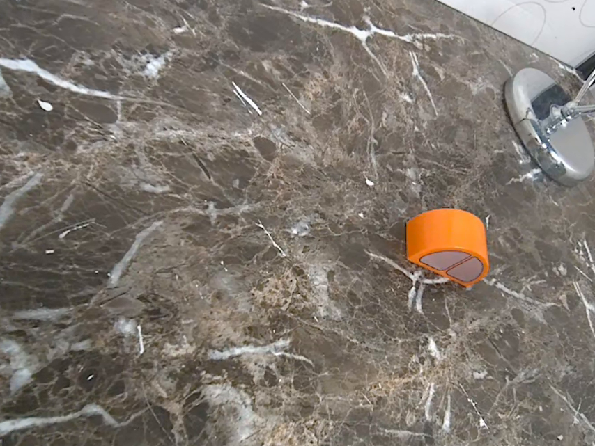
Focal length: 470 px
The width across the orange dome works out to 0.057 m.
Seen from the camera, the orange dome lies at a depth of 0.325 m.
